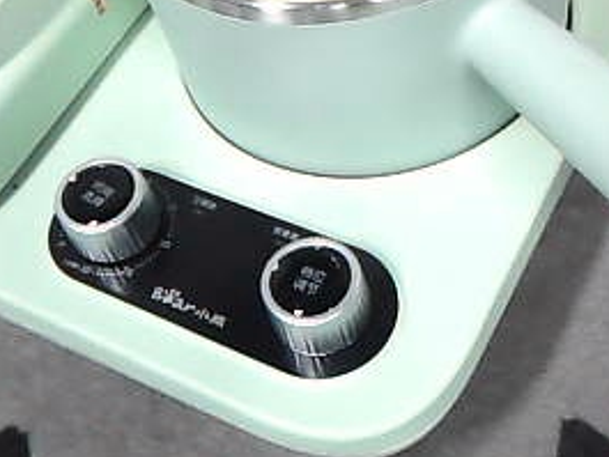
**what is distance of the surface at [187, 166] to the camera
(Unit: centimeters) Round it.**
38

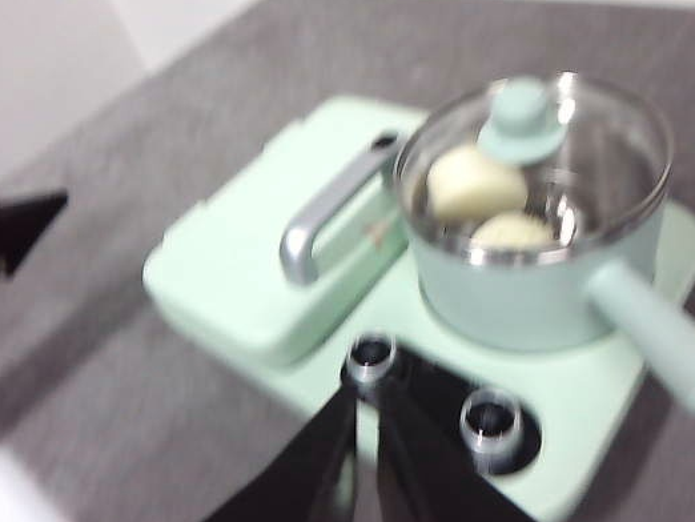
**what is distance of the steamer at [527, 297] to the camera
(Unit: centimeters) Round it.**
32

